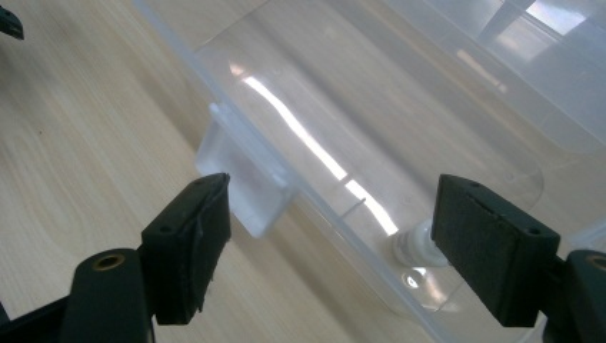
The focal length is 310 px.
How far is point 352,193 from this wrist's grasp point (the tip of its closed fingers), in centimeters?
14.6

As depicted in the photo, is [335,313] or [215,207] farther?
[335,313]

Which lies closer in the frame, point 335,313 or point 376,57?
point 335,313

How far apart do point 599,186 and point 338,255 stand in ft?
0.74

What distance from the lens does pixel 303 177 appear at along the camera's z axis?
0.26 m

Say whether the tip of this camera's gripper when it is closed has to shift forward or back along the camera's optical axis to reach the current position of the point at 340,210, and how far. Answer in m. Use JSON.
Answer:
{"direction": "forward", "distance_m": 0.137}

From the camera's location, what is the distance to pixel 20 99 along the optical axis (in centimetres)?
27.9

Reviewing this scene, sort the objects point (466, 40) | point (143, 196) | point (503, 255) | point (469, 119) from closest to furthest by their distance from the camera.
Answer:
1. point (503, 255)
2. point (143, 196)
3. point (469, 119)
4. point (466, 40)

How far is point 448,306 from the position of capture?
0.23 metres

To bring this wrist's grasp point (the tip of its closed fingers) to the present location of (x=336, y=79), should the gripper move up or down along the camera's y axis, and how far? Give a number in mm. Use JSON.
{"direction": "up", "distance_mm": 91}

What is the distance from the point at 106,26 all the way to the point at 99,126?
4.26 inches

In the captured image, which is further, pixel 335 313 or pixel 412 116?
pixel 412 116

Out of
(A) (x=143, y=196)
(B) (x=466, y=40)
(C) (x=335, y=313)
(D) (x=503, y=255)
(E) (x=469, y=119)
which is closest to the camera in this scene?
(D) (x=503, y=255)

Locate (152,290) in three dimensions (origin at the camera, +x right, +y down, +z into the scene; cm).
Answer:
(-3.4, 2.7, 6.9)

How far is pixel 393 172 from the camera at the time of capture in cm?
25.9

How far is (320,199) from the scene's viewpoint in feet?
0.83

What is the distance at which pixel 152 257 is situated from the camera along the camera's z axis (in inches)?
2.64

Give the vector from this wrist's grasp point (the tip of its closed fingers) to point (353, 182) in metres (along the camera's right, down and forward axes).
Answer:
(0.033, 0.002, 0.144)

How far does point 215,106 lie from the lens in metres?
0.17

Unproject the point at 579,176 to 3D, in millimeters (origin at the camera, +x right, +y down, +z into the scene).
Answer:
(233, 4, 259)

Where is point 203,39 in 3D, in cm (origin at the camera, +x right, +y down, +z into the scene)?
(-9.5, -12.7, 29.7)

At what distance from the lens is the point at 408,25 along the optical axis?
0.30 meters

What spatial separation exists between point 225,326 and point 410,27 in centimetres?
31.0

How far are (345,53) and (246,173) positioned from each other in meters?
0.17

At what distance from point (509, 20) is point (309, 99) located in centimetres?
21.6

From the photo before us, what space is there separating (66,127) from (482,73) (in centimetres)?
37.9

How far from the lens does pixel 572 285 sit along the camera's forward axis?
0.06 meters
